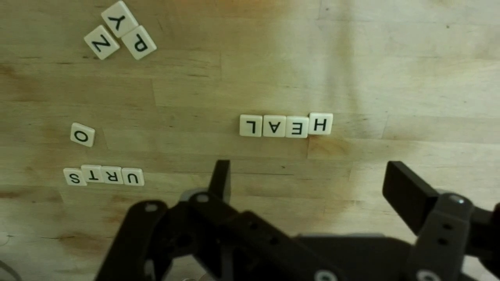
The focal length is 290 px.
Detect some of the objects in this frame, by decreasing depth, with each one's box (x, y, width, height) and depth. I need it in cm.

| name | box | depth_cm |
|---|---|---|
| white letter tile | [63, 168, 24, 18] | 27.7 |
| white letter tile | [121, 168, 24, 18] | 27.4 |
| white letter tile | [101, 166, 22, 18] | 27.4 |
| white letter tile | [81, 165, 23, 18] | 27.4 |
| white letter tile | [70, 123, 25, 24] | 25.1 |
| white letter tile | [239, 114, 24, 23] | 24.1 |
| white letter tile | [262, 115, 24, 22] | 24.0 |
| white letter tile | [286, 116, 23, 22] | 23.8 |
| white letter tile | [308, 113, 25, 22] | 23.6 |
| white letter tile | [84, 25, 36, 35] | 20.9 |
| white letter tile | [121, 25, 36, 35] | 20.7 |
| white letter tile | [101, 1, 38, 37] | 20.0 |

